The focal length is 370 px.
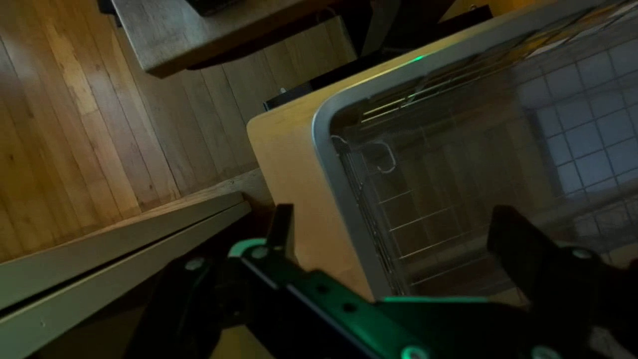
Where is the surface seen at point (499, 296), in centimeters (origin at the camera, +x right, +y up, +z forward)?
(20.8, -13.6, 43.0)

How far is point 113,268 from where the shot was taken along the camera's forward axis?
0.412 m

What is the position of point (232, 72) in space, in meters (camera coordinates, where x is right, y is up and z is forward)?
(-0.269, 0.327, 1.095)

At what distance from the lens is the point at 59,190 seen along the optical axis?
1.149 metres

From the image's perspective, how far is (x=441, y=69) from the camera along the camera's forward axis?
22.2cm

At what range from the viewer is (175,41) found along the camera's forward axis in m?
0.276

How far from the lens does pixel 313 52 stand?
1.079 m

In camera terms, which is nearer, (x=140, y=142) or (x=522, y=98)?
(x=522, y=98)

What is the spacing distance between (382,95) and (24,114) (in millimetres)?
1325

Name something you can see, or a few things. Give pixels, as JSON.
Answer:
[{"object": "wood-framed wire tray", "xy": [314, 199]}]

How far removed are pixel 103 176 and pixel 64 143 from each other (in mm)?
156

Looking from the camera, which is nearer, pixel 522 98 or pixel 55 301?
pixel 55 301

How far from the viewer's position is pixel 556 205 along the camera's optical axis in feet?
1.350

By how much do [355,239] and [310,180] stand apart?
0.045 metres

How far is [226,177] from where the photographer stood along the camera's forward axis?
3.725ft

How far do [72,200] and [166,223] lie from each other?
80.4 cm

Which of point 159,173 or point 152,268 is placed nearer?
point 152,268

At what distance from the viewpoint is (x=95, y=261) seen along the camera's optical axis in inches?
15.90
